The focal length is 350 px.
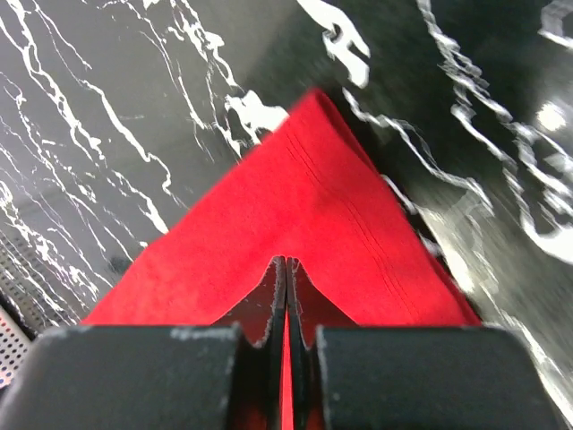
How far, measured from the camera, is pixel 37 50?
0.231 m

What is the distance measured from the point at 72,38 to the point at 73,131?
0.223 feet

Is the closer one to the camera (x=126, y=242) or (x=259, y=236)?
(x=259, y=236)

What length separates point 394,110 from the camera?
0.139 m

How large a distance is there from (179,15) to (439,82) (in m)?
0.124

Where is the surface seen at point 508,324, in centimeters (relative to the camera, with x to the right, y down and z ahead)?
(9.9, 4.8, 15.7)

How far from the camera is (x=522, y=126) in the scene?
12.0 centimetres

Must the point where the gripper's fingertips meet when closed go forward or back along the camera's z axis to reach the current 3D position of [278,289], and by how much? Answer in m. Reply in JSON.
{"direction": "back", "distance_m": 0.044}

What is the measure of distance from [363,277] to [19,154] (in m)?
0.323

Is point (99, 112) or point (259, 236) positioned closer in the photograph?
point (259, 236)

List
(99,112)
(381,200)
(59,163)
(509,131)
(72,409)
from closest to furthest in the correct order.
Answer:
(72,409) → (509,131) → (381,200) → (99,112) → (59,163)

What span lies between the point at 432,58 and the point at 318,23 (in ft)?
0.153

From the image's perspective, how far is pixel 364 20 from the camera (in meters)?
0.129

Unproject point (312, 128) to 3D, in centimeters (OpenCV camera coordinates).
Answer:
(1.0, -4.0, 15.6)

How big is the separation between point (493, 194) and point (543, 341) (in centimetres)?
7.3

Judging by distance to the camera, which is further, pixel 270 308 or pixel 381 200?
pixel 381 200

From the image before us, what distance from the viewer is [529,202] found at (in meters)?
0.130

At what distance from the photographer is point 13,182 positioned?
13.54 inches

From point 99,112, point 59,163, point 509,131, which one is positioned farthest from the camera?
point 59,163

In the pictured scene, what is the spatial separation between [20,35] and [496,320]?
33.1 cm

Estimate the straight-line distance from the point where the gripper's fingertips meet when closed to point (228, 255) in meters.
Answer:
0.079

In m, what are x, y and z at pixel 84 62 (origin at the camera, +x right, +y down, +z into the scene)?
(-0.127, -0.097, 0.214)

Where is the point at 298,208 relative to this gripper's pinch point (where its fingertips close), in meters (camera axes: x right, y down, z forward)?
(0.006, -0.025, 0.028)

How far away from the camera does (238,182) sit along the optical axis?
0.627 feet

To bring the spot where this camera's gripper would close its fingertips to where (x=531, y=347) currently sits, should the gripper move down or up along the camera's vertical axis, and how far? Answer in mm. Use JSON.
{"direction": "down", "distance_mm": 38}

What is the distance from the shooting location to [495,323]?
0.160 meters

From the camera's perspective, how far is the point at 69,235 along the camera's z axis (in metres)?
0.336
